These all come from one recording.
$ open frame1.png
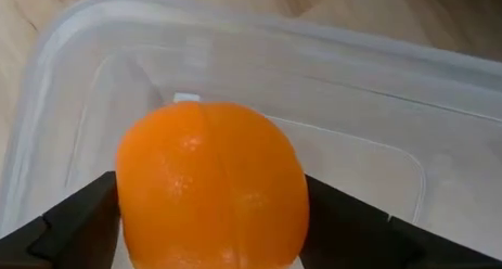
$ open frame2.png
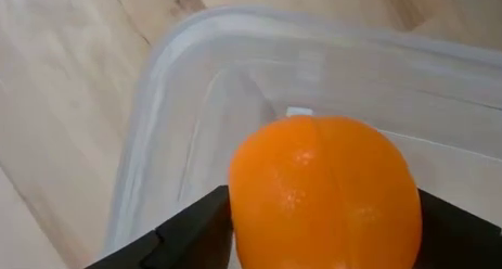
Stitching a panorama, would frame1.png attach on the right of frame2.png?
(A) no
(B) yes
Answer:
B
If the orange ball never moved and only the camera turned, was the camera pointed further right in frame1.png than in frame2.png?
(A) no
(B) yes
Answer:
B
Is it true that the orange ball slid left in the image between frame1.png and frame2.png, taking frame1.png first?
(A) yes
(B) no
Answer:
B
